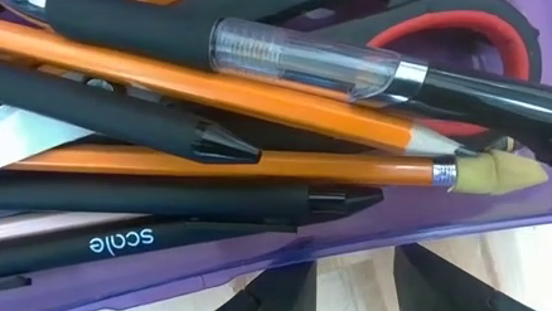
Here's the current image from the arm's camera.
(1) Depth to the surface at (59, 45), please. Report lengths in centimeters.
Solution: 9.8 centimeters
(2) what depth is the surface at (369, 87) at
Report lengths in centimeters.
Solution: 8.3 centimeters
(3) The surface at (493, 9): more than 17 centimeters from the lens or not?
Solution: Nope
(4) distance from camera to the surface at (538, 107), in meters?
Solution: 0.075 meters
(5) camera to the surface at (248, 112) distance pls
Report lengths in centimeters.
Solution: 9.3 centimeters
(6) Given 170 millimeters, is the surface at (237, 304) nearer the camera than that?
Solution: Yep
